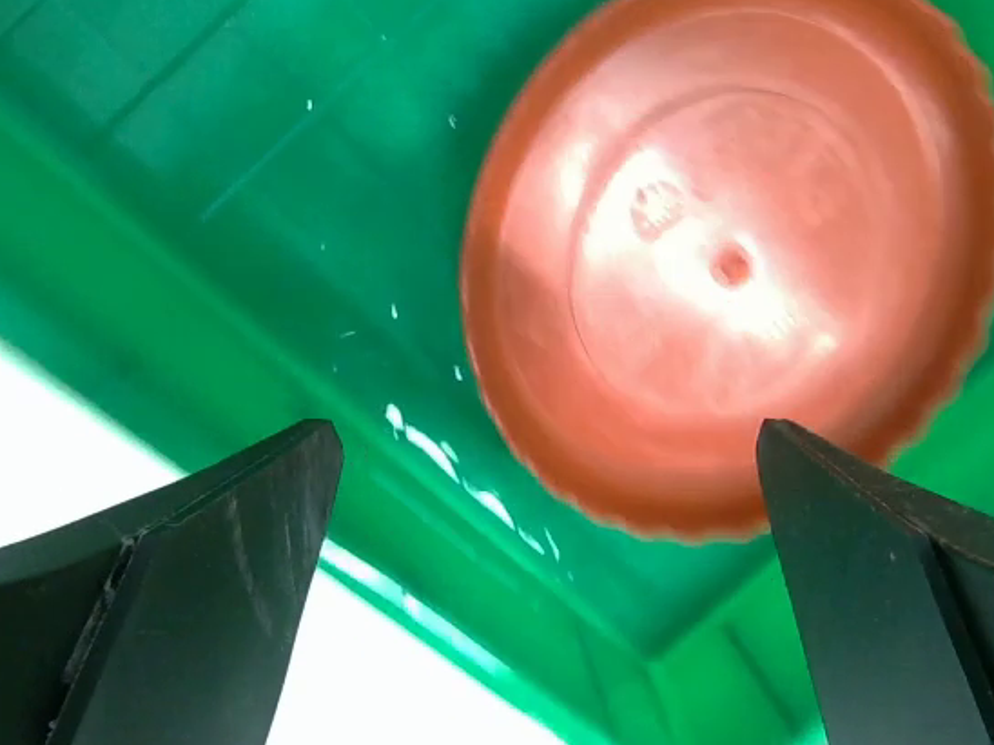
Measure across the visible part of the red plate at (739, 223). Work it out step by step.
Physical size: about 17.2 cm
Edge pixels: (479, 380), (989, 95)
Size in the image = sqrt((989 - 479)^2 + (380 - 95)^2) = 584 px
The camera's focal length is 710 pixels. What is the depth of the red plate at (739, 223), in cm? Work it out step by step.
Distance from the camera = focal length * physical size / size in the image = 710 * 17.2 / 584 = 20.9 cm
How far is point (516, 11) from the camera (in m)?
0.19
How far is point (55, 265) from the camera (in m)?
0.15
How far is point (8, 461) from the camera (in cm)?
20.0
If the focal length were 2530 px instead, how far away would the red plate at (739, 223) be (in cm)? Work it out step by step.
Distance from the camera = focal length * physical size / size in the image = 2530 * 17.2 / 584 = 74.5 cm
